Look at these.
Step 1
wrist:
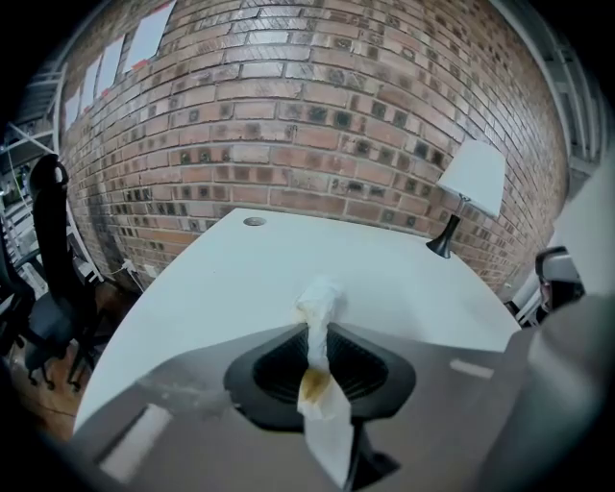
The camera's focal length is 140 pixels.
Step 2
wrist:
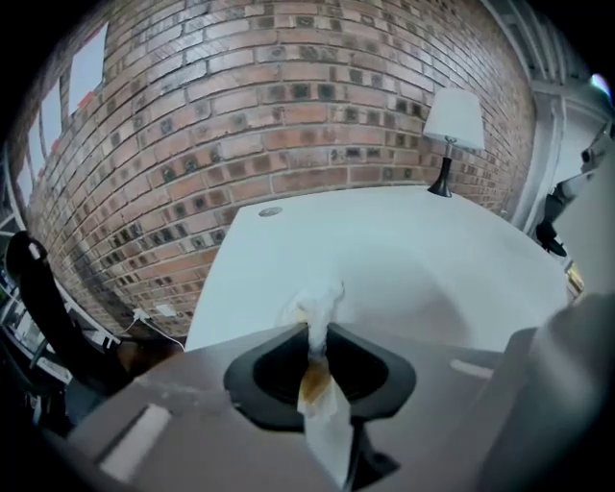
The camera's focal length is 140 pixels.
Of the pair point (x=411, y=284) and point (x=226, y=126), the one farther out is point (x=226, y=126).
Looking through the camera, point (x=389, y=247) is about 20 cm away.
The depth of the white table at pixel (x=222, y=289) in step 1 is 18 cm.
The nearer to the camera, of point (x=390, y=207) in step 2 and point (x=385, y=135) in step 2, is point (x=390, y=207) in step 2.
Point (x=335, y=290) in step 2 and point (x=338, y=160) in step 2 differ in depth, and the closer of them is point (x=335, y=290) in step 2.
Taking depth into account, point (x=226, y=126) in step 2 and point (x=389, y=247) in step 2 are 46 cm apart.
